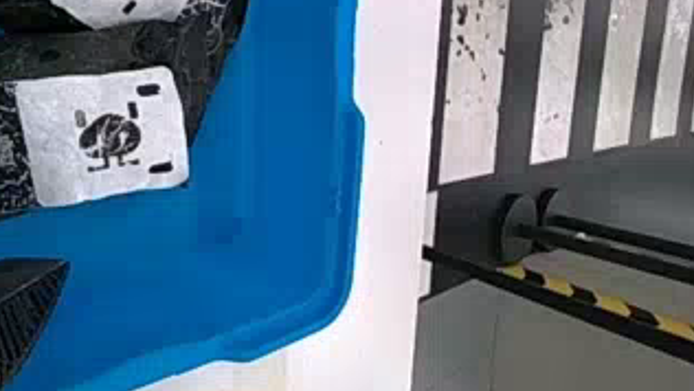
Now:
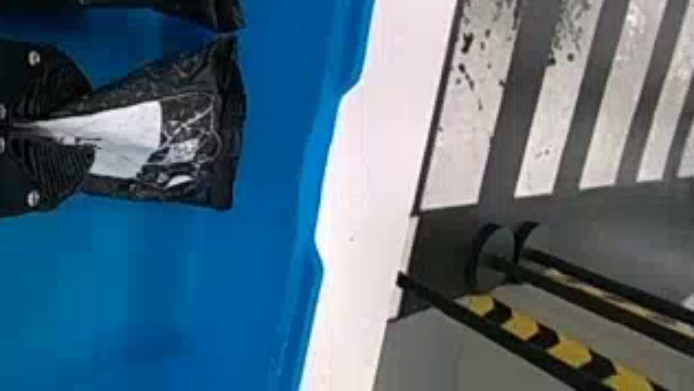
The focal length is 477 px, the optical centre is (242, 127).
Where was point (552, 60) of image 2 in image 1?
[548, 24]
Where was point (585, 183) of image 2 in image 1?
[598, 144]
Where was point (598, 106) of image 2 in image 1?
[600, 66]
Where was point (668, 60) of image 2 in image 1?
[664, 16]
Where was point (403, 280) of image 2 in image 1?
[429, 252]
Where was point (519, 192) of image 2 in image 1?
[534, 158]
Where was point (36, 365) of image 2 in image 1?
[122, 241]
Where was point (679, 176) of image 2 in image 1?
[693, 131]
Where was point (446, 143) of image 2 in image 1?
[455, 116]
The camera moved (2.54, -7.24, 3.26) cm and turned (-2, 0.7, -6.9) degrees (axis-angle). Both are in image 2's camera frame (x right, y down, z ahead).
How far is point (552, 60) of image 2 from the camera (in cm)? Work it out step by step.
In image 1: (548, 24)
Lens distortion: small
Corrected for the turn = (548, 24) rotated by (2, -0.7, 6.9) degrees = (553, 45)
Parallax in y = 45 − 60 = -15 px
Pixels from centre = 45 − 127 = -82 px
Depth = (focal length × move down − pixels from centre × move ahead) / parallax = (477 × (-7.24) − (-82) × 3.26) / (-15) = (-3453.48 − (-267.32)) / (-15) = -3186.16 / (-15) = 212.4 cm
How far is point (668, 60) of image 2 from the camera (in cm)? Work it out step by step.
In image 1: (664, 16)
Lens distortion: small
Corrected for the turn = (664, 16) rotated by (2, -0.7, 6.9) degrees = (668, 51)
Parallax in y = 51 − 60 = -9 px, too small to triangulate
Depth by eye ≈ 298.5 cm
